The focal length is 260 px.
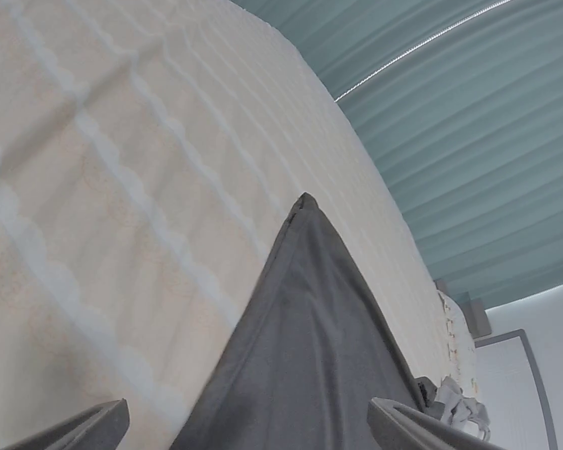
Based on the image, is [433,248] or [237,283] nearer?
[237,283]

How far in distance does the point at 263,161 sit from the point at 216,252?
6.60 inches

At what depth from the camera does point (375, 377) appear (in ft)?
1.03

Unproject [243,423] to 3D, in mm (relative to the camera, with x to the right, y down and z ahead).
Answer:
(-22, 127, 136)

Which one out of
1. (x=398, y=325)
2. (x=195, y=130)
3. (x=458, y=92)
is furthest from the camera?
(x=458, y=92)

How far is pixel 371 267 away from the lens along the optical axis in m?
0.50

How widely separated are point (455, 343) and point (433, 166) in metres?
0.97

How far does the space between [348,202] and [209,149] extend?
1.200 ft

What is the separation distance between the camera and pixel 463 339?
1.07 meters

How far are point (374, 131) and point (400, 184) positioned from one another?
0.35 m

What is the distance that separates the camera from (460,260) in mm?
1588

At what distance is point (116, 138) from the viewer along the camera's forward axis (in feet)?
0.55

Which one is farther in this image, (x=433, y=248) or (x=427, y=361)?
(x=433, y=248)

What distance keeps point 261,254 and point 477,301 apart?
2.05 m

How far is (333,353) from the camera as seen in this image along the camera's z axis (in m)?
0.25

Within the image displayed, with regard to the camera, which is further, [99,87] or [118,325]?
[99,87]

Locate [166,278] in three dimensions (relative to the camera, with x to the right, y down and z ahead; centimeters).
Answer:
(-7.2, 3.2, 15.1)

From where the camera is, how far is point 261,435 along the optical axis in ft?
0.46

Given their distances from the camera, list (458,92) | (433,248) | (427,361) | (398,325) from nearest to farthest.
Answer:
(398,325) < (427,361) < (458,92) < (433,248)

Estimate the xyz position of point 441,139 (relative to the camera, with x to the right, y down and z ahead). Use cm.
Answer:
(90.3, -51.0, 138.1)

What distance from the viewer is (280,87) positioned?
22.16 inches

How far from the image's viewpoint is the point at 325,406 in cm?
20.9

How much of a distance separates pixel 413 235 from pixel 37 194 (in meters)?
1.83
